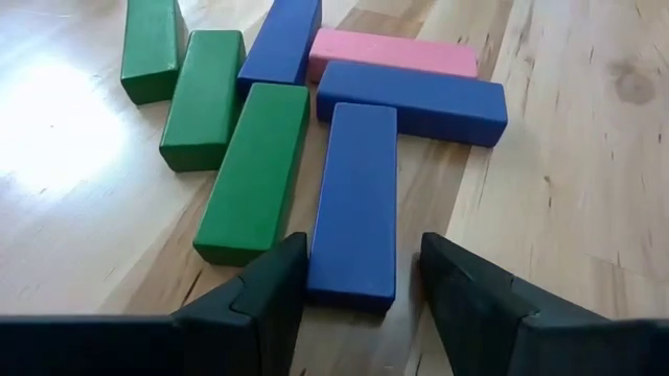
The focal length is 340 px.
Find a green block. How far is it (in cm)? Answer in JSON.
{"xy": [254, 171], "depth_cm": 11.1}
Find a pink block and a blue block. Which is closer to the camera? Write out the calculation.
Pink block: at (392, 51), depth ≈ 15.1 cm
Blue block: at (355, 198), depth ≈ 10.5 cm
Comparison: 10.5 < 15.1
Closer to the camera: blue block
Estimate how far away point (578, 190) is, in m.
0.128
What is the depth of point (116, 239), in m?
0.111
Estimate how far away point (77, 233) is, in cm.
11.2
